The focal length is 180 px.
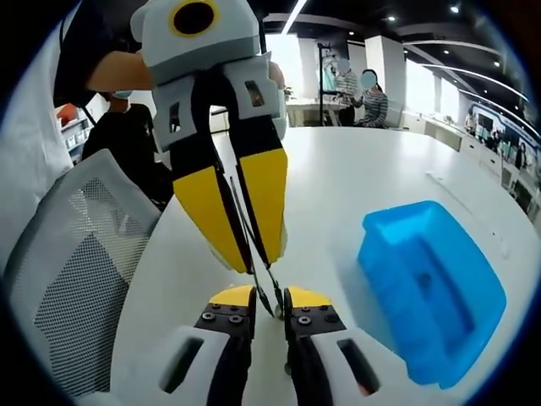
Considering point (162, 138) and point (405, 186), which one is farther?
point (405, 186)

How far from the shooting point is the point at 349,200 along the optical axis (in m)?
0.249

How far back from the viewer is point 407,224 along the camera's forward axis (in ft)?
0.514

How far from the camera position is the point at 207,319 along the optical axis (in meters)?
0.066

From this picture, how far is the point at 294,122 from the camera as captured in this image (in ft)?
9.461

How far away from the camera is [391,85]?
2.525m

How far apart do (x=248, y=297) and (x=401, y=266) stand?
0.343 ft

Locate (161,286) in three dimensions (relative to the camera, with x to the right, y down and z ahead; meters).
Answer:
(-0.119, 0.085, 0.152)

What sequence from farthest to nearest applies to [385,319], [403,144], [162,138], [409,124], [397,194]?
[409,124] > [403,144] > [397,194] > [385,319] > [162,138]

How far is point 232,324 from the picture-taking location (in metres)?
0.065

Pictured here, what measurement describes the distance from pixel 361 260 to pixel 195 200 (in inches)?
6.26

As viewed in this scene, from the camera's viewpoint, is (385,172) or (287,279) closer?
(287,279)

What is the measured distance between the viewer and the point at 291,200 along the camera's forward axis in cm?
26.2

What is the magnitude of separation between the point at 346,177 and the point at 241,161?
11.11 inches

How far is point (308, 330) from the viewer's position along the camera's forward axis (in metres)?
0.062

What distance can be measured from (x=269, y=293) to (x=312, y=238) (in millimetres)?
82

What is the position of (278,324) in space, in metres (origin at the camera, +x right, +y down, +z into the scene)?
(0.005, 0.095, 0.123)
